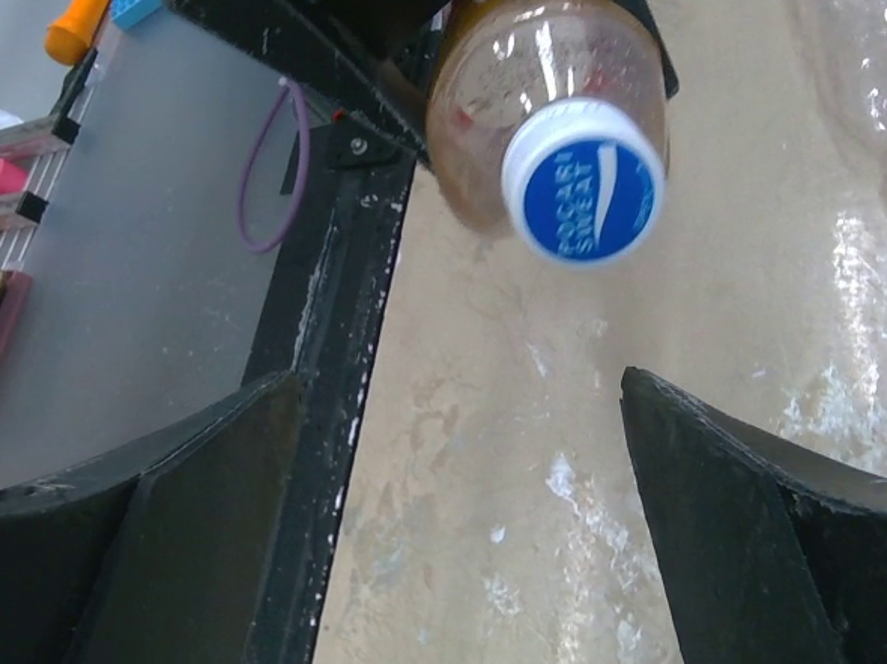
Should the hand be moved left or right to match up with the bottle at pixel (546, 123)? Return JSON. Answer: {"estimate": "right"}
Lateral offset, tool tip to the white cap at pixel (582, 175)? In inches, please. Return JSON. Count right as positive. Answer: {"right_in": 0.9}
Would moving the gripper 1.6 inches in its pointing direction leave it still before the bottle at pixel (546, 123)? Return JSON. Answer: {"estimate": false}
